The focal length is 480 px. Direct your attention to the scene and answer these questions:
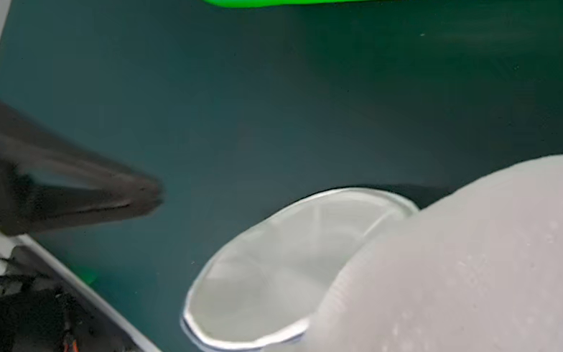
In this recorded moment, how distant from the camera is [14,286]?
0.523 m

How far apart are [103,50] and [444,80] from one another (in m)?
0.370

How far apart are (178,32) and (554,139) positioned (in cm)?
34.9

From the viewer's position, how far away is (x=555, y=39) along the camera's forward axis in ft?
1.012

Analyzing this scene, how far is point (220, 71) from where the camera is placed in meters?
0.454

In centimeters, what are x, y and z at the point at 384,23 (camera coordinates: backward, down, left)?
(-37.3, -11.1, -8.2)

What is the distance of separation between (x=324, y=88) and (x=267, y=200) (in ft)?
0.328

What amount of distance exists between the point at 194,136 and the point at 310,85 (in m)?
0.126

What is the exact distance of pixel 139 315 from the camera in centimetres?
47.7

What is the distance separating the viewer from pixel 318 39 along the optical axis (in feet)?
1.321

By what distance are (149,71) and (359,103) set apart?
0.767 ft

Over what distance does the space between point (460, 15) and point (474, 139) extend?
8.6 cm

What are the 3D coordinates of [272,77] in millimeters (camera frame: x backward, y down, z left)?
(-423, -80, 5)

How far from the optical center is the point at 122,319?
0.488 metres

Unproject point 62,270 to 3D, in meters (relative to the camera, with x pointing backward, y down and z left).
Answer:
(-0.537, 0.094, 0.229)

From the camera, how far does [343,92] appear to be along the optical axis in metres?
0.386

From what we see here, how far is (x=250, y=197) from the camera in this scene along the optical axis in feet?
1.385

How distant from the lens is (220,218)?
43.7 cm
